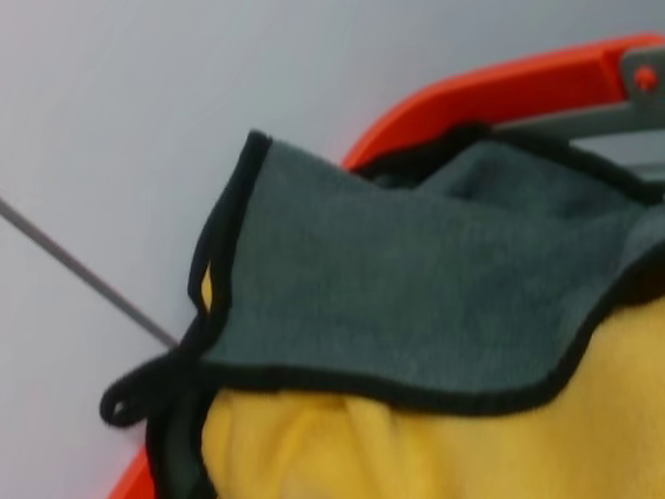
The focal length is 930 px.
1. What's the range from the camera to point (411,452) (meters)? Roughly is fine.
It's roughly 0.30 meters from the lens.
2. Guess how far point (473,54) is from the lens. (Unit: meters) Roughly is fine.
It's roughly 0.41 meters from the lens.
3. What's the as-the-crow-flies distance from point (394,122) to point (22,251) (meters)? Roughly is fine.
Around 0.15 meters.
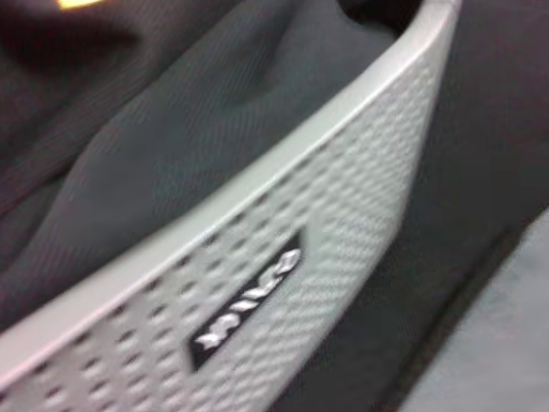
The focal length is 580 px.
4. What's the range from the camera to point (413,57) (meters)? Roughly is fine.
It's roughly 0.19 meters from the lens.
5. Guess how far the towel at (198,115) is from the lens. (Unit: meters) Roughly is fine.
It's roughly 0.15 meters from the lens.
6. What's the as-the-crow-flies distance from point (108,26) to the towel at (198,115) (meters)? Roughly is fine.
Around 0.03 meters.
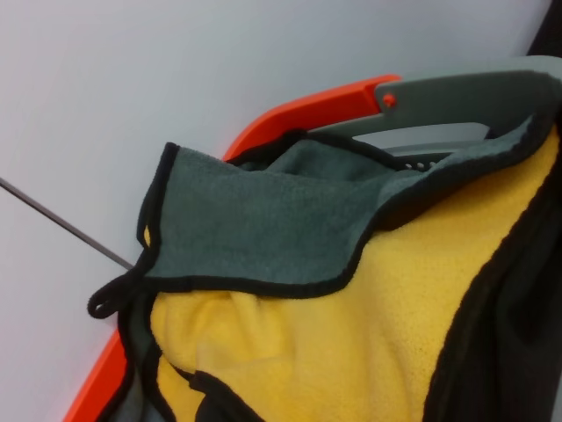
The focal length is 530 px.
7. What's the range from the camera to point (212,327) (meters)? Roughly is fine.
It's roughly 0.32 meters from the lens.
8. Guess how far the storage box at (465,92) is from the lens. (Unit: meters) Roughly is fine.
It's roughly 0.28 meters from the lens.
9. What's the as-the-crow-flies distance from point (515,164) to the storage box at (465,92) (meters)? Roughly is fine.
Around 0.08 meters.
